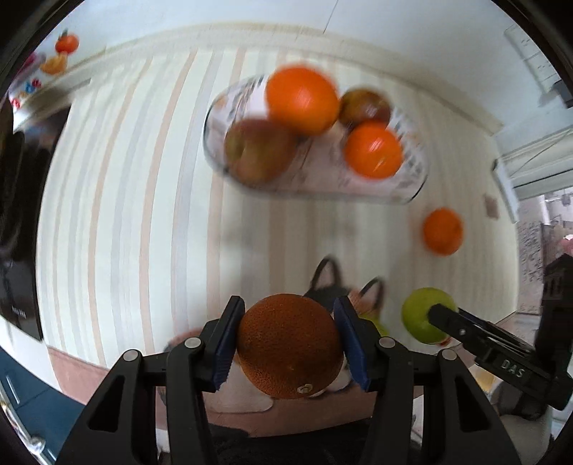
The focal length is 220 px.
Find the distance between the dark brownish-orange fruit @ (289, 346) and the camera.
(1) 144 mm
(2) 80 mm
(2) 80 mm
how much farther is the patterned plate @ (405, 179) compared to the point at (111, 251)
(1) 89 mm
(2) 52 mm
(2) 52 mm
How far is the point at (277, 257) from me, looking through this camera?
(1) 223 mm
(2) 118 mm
(1) 223 mm
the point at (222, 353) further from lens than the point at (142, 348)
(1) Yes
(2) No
(2) No
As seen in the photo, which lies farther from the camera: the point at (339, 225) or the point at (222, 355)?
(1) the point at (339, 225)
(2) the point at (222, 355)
(1) the point at (339, 225)
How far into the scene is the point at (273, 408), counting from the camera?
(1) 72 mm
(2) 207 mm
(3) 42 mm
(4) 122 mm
(2) 207 mm
